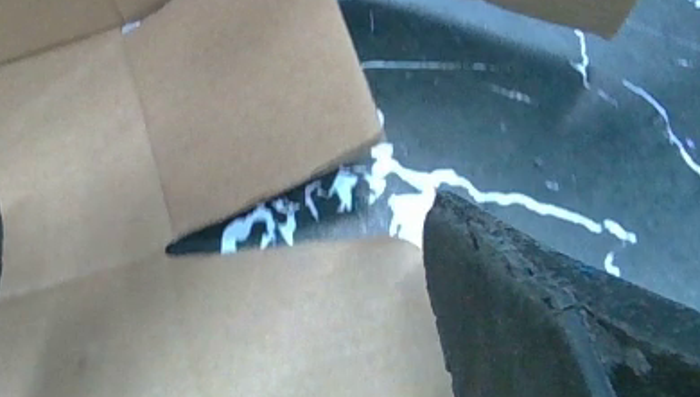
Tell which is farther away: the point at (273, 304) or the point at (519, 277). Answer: The point at (273, 304).
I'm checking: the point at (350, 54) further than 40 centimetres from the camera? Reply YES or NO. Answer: NO.
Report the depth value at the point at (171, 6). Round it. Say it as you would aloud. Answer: Nineteen centimetres.
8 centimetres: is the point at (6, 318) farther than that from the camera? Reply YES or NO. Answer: YES.
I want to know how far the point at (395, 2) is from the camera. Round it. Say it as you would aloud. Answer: Twenty centimetres.
